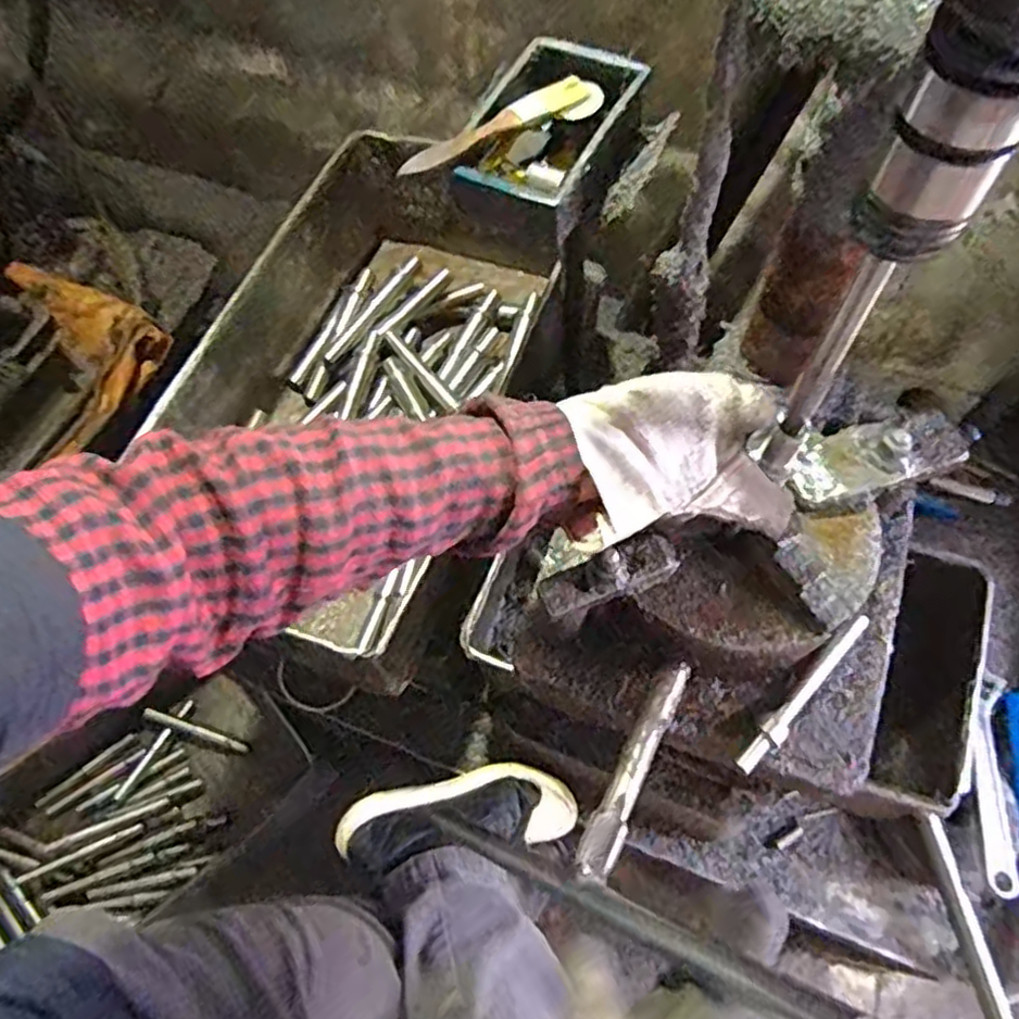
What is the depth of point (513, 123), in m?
0.534
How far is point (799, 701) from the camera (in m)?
0.544
